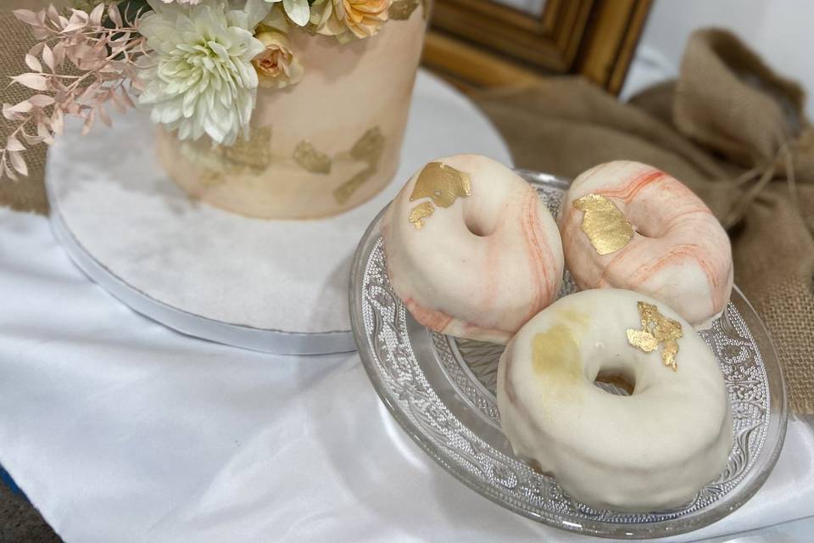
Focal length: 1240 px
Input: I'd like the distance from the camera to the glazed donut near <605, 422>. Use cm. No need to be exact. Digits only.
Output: 47
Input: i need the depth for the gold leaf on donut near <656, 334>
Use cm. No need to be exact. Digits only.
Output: 50
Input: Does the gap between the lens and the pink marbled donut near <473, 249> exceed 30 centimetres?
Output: Yes
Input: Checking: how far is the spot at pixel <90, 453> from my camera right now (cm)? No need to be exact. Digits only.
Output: 55
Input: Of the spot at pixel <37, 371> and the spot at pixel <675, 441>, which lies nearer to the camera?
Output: spot at pixel <675, 441>
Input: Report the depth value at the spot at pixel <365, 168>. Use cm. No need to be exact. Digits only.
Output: 64
